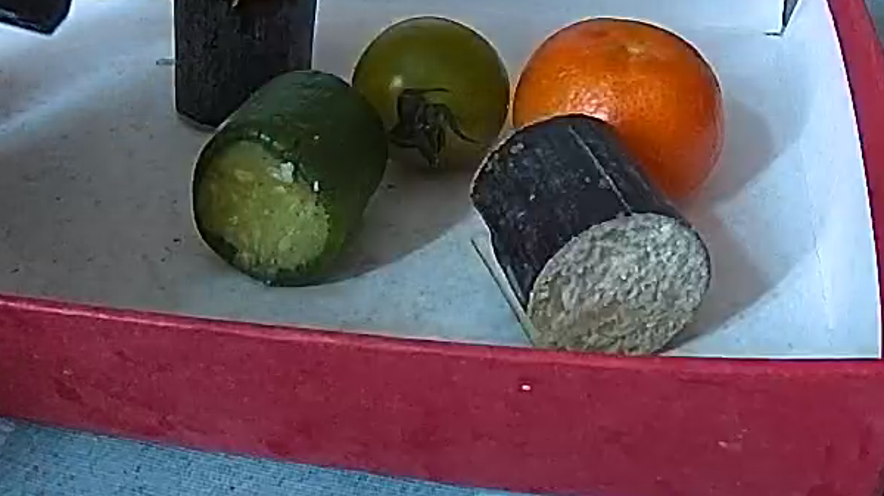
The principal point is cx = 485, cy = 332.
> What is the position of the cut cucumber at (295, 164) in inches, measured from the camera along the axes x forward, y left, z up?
(8.0, 1.2, 0.9)
